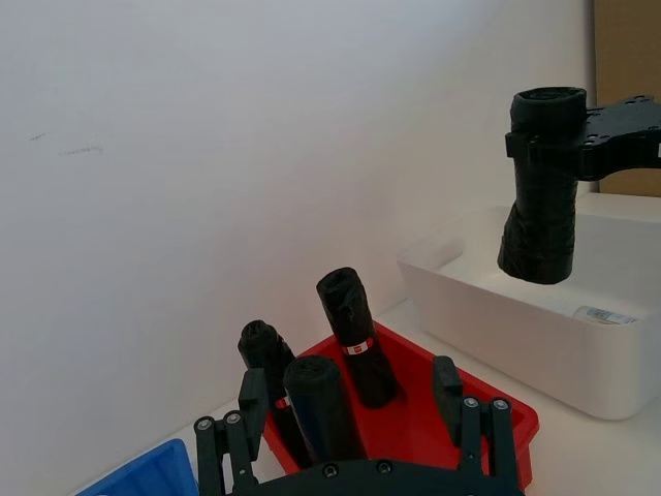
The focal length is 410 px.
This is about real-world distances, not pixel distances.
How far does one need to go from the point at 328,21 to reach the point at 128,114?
26.8 centimetres

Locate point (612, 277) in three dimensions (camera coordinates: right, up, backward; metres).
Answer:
(0.338, -0.042, -0.486)

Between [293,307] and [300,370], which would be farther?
[293,307]

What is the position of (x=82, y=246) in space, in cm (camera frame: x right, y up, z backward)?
(-26.3, -0.4, -42.4)

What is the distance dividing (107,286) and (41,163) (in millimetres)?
140

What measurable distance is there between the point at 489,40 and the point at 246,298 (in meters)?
0.541

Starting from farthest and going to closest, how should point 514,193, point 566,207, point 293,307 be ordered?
point 514,193
point 293,307
point 566,207

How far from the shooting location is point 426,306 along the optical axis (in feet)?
1.691

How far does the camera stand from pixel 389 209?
607mm

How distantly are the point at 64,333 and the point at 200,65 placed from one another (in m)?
0.325

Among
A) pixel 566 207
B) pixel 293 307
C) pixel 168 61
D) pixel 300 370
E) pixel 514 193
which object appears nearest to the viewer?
pixel 300 370

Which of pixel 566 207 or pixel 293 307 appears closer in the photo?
pixel 566 207

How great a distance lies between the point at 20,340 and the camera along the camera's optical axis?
410 millimetres

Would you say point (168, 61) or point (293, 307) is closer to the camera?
point (168, 61)

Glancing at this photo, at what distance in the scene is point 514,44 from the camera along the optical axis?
26.16 inches

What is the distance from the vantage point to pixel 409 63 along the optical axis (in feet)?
1.892

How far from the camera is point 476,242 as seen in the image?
61.2cm

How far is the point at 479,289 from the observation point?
1.335 feet

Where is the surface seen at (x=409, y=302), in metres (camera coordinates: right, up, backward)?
(0.121, -0.095, -0.642)

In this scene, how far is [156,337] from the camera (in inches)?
18.75

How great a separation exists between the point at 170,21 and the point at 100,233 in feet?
0.777

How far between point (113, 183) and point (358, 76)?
0.332 m

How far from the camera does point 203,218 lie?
0.480 metres
